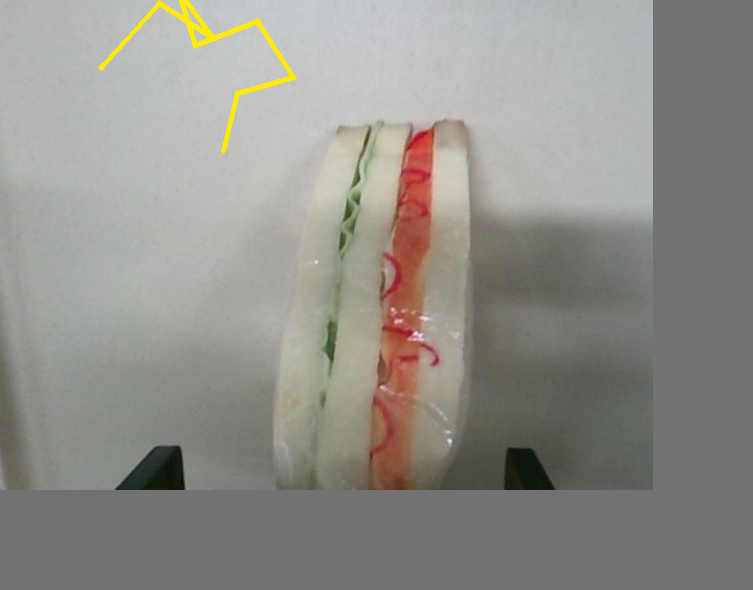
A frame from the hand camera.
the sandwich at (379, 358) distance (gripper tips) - 1.7 inches.
